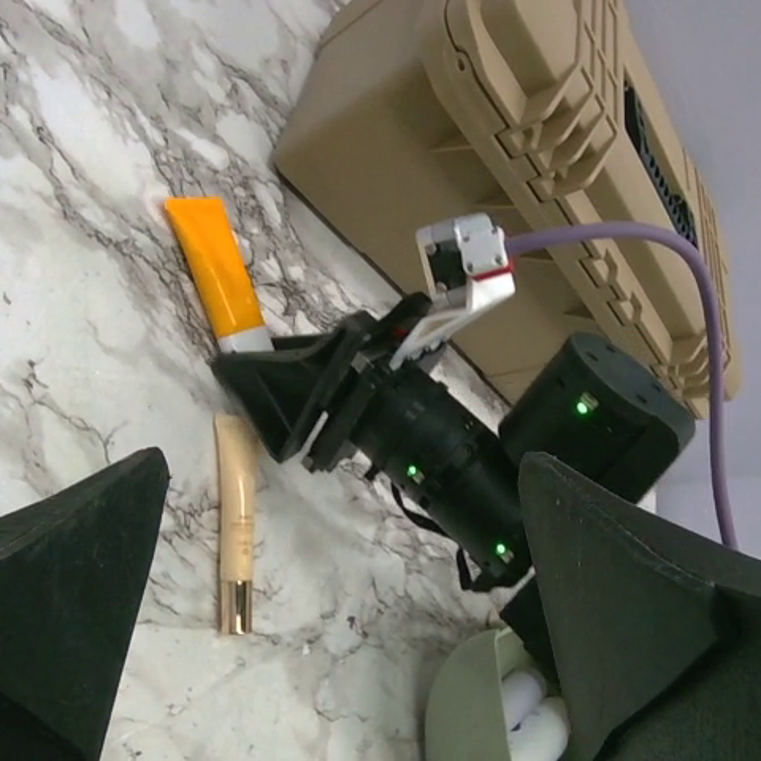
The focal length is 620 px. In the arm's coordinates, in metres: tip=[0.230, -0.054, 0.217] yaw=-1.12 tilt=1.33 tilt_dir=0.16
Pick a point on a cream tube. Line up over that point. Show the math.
Cream tube: at (235, 436)
Spot straight below the gripper: (1, 525)
Offset right in the image ~ 0.122 m
Offset up in the image ~ 0.063 m
Image right, in the arm's axes = (cos(yaw), sin(yaw)) = (cos(-1.12), sin(-1.12)) = (0.436, -0.900)
Image up, in the arm's axes = (-sin(yaw), cos(yaw)) = (0.900, 0.436)
Move = offset right * image right + offset up * image up = 0.122 * (0.436, -0.900) + 0.063 * (0.900, 0.436) = (0.110, -0.082) m
Target = tip + move = (0.230, -0.054) + (0.110, -0.082) = (0.340, -0.136) m
Distance to move = sqrt(0.110**2 + (-0.082)**2) = 0.137 m
Already lined up (within 0.02 m)? 0.137 >= 0.02, so no
